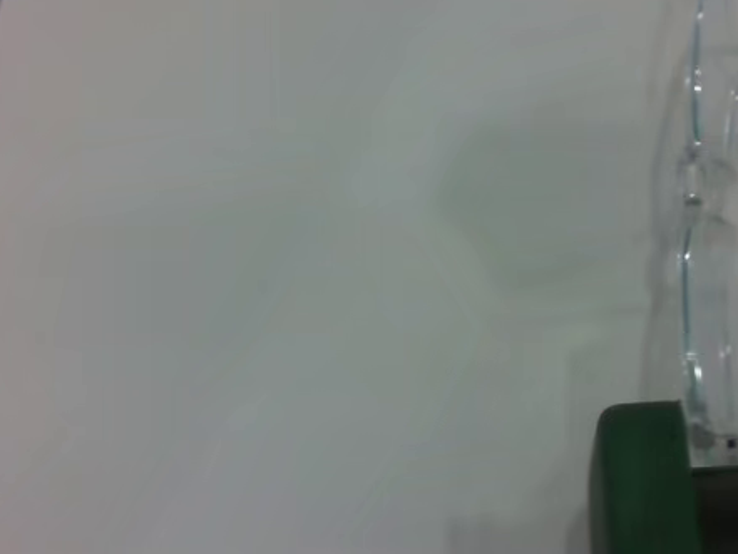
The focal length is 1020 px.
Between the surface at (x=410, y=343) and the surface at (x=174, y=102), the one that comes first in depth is the surface at (x=410, y=343).
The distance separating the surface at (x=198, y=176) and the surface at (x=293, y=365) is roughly 0.090 meters.
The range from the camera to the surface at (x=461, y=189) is 0.326 meters.
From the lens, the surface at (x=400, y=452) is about 0.299 meters away.
